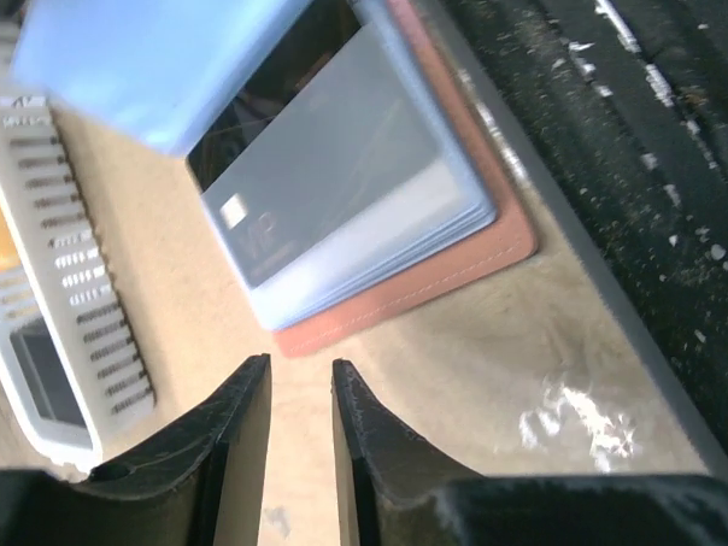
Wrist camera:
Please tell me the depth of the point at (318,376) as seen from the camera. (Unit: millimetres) Roughly 194 millimetres.
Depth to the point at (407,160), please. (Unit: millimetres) Roughly 135 millimetres.
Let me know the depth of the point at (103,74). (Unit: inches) Roughly 6.2 inches.
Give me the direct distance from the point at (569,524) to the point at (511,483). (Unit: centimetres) Roughly 0.4 centimetres.
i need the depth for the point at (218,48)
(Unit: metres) Roughly 0.154 metres.
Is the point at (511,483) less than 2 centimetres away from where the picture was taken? No.
